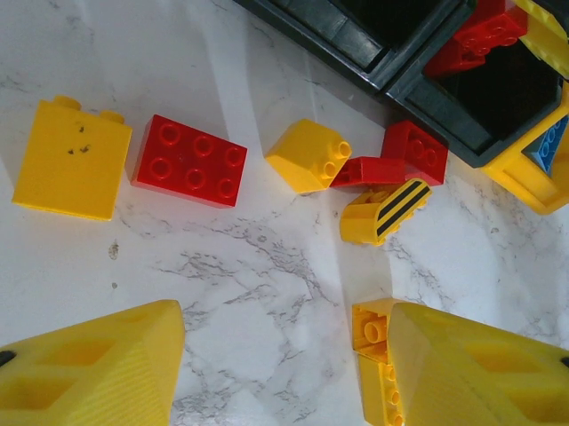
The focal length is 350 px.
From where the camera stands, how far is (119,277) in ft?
0.534

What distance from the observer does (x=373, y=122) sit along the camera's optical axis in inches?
10.04

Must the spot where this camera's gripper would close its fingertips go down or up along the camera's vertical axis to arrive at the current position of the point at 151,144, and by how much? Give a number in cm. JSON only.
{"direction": "up", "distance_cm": 5.9}

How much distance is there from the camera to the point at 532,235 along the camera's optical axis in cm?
37.9

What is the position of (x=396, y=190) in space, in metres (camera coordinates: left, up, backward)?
(-0.071, 0.013, -0.220)

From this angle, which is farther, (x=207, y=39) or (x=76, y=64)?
(x=207, y=39)

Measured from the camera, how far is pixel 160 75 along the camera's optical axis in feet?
0.576

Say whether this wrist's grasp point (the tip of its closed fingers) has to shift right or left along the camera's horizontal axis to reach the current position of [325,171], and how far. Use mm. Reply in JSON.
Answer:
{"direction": "right", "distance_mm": 22}

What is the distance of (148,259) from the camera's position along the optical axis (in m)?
0.170

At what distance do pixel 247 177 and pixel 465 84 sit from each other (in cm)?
22.3

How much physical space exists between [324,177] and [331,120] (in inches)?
2.44

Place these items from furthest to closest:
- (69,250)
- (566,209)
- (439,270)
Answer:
(566,209) > (439,270) > (69,250)

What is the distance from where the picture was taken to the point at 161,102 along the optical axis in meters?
0.175

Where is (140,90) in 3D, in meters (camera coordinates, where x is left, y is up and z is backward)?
(0.071, 0.059, -0.170)

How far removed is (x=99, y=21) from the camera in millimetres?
161

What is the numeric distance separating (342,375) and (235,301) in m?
0.098

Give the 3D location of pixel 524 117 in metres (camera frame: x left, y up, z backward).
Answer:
(-0.174, 0.068, -0.249)

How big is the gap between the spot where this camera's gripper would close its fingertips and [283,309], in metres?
0.118

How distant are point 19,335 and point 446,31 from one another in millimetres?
257

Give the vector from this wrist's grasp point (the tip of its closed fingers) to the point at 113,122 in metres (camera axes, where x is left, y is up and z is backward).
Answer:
(0.067, 0.064, -0.039)

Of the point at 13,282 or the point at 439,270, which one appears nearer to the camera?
the point at 13,282

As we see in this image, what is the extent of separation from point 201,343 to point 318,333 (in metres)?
0.078

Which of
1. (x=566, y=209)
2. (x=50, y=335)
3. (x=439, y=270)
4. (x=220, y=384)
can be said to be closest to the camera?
(x=50, y=335)

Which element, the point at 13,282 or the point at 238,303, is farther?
the point at 238,303

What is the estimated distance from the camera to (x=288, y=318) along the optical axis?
0.693 feet

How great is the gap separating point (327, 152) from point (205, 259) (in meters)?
0.088

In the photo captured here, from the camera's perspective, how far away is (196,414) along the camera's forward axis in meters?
0.179
